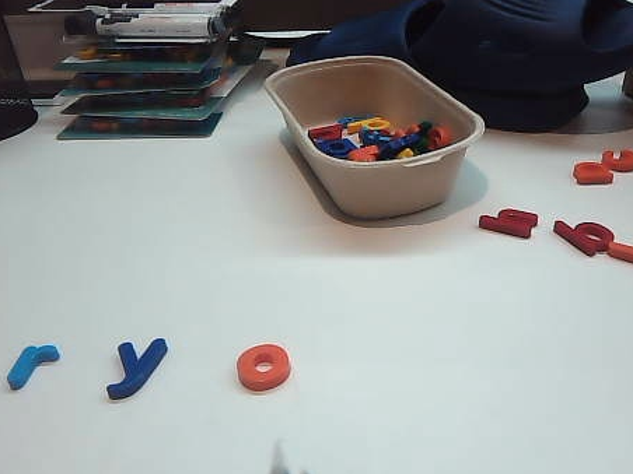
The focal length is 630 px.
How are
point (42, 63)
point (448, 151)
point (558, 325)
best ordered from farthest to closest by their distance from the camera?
point (42, 63)
point (448, 151)
point (558, 325)

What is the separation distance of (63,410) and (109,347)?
0.134ft

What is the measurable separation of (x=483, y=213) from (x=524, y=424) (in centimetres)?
16.9

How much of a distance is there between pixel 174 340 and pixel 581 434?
194 mm

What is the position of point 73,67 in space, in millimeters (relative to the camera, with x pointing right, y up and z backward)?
(-209, 146, -568)

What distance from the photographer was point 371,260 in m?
0.366

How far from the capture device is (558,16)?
1.463 feet

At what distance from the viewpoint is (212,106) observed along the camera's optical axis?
546 mm

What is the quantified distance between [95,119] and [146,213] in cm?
16.3

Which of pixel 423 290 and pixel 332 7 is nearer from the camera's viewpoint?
pixel 423 290

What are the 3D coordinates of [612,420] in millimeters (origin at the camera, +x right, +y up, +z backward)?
(123, -76, -258)

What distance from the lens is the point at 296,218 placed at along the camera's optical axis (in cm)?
41.1

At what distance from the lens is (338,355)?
0.304 metres

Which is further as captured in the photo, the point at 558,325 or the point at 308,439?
the point at 558,325

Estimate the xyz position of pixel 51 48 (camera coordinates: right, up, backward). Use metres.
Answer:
(-0.280, 0.200, -0.698)

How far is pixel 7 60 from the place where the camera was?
54.8 cm

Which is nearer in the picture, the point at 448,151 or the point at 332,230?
the point at 448,151

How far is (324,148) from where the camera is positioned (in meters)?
0.463

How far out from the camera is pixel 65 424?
11.17 inches

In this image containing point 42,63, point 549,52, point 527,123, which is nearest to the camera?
point 549,52

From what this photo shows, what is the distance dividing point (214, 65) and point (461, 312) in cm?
35.4

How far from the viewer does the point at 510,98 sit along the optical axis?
0.481 m

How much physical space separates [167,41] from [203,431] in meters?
0.384
